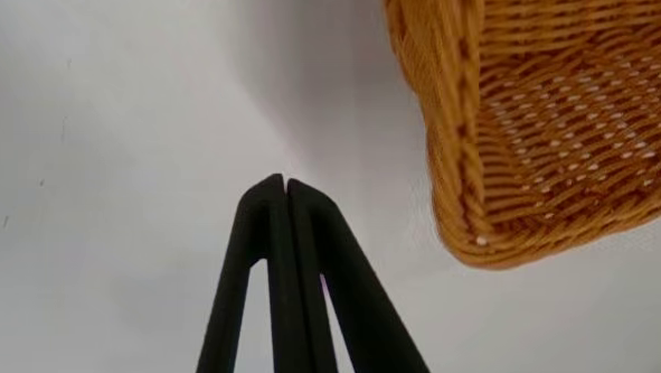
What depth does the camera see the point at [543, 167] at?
About 28.1cm

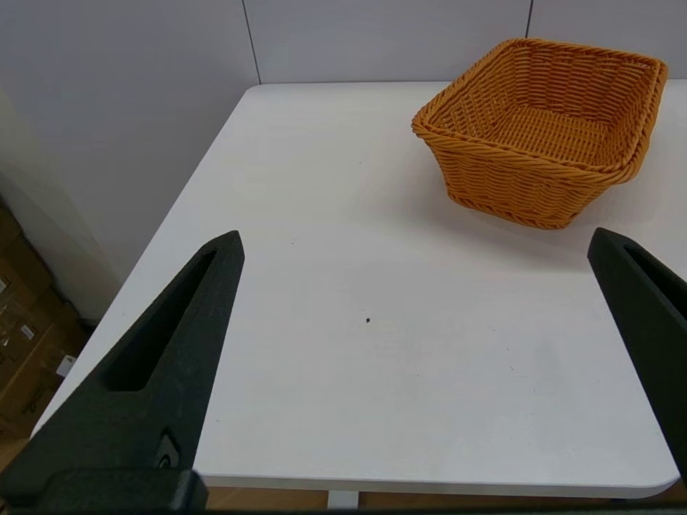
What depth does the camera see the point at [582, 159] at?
About 48.9cm

